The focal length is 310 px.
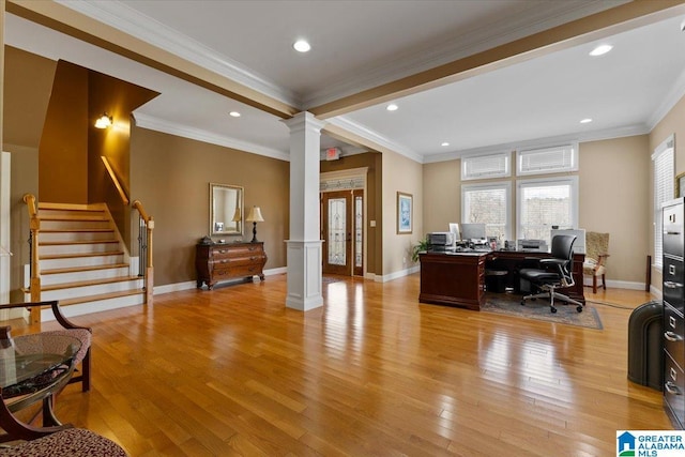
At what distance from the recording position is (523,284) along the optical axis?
205 inches

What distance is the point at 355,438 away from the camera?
173 cm

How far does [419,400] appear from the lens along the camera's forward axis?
6.84ft

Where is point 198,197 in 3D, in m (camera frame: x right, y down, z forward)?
(-2.72, -0.59, 5.85)

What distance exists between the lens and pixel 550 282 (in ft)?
14.5

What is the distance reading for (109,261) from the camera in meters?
5.11

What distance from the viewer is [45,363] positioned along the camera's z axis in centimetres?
148

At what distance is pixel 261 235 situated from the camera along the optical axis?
7.05m

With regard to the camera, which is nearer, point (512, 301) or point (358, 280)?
point (512, 301)

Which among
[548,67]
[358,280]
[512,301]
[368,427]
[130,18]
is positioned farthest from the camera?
[358,280]

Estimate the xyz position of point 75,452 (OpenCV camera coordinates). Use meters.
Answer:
(-0.90, 0.75, 1.04)

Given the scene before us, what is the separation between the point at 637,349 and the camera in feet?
7.55

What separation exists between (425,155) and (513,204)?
2413 mm

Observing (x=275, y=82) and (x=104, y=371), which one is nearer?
(x=104, y=371)

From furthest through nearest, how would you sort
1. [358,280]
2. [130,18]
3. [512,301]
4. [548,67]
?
[358,280] → [512,301] → [548,67] → [130,18]

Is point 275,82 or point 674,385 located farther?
point 275,82

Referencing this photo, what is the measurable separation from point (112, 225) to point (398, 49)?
565 cm

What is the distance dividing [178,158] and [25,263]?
2.57 m

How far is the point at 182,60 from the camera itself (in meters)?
3.02

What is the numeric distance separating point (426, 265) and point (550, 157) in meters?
4.00

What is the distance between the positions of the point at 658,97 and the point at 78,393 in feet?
24.1

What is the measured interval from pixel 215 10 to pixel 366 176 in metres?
4.63

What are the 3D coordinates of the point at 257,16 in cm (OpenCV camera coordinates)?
(-73, -183, 267)
